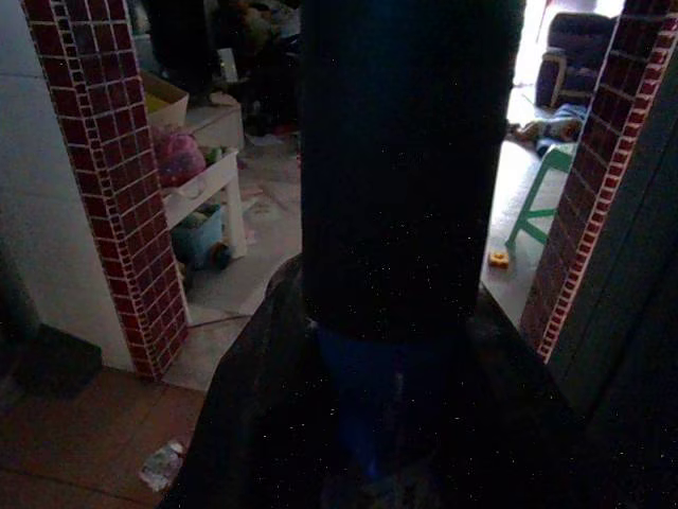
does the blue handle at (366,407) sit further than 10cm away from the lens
No.

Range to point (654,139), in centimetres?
About 57.7cm.

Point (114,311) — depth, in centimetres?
About 97.4cm.

